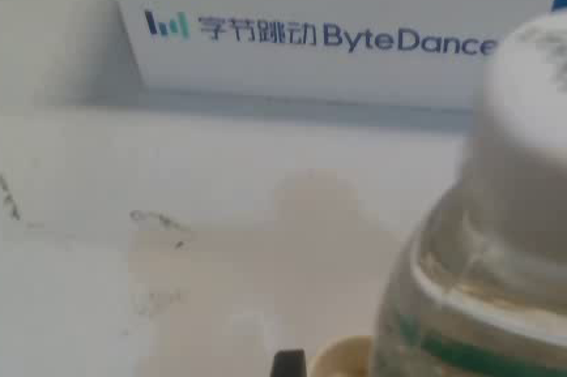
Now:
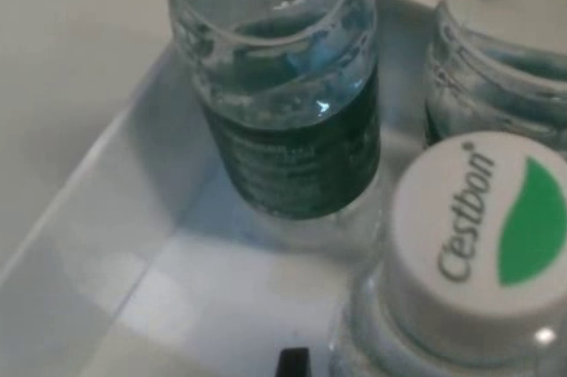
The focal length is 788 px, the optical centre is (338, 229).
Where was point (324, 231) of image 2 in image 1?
out of view
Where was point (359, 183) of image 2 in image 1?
out of view
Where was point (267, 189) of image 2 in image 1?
out of view
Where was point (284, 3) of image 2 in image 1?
out of view
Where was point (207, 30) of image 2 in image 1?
out of view
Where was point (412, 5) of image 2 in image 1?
out of view
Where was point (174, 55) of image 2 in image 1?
out of view
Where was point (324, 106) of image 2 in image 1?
out of view
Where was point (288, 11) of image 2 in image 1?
out of view
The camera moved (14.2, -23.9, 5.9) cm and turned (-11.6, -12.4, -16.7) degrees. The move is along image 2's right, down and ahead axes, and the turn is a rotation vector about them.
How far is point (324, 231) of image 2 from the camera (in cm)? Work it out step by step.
Same point in image 1: out of view, so can't triangulate
Depth by eye ≈ 31.9 cm
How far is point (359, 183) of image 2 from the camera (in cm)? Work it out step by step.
Same point in image 1: out of view, so can't triangulate
Depth by eye ≈ 29.8 cm
